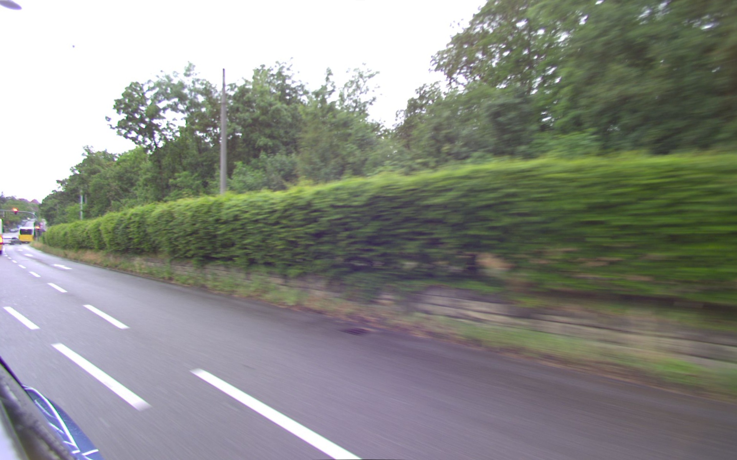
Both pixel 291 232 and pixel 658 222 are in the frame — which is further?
pixel 291 232

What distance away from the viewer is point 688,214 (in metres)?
4.11

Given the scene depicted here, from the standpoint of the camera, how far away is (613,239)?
15.1 feet

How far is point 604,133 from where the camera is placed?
534 inches

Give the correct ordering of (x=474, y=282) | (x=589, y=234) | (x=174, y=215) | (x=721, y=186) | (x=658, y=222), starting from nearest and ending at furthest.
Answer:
(x=721, y=186), (x=658, y=222), (x=589, y=234), (x=474, y=282), (x=174, y=215)

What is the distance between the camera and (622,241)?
457 cm

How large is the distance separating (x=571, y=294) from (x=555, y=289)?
0.35 metres

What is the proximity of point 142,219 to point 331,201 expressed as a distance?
40.0ft

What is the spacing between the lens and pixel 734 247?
3.86 m

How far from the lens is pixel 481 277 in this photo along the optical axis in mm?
6396

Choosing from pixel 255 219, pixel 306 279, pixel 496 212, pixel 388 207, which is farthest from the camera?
pixel 255 219

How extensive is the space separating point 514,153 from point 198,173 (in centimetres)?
2811

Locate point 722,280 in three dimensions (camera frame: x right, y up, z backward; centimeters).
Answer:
(378, -52, -402)

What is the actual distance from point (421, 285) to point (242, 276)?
19.8 feet

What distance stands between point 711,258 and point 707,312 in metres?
0.70

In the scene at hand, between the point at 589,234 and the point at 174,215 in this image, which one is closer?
the point at 589,234

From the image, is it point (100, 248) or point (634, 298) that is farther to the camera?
point (100, 248)

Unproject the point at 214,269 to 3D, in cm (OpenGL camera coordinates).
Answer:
(-464, -125, -1201)

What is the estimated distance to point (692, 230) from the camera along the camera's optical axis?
404cm

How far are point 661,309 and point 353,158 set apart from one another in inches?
645

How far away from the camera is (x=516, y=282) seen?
603 centimetres

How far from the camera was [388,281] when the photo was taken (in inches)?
280

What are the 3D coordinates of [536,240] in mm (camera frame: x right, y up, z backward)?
(2554, -165, -5635)
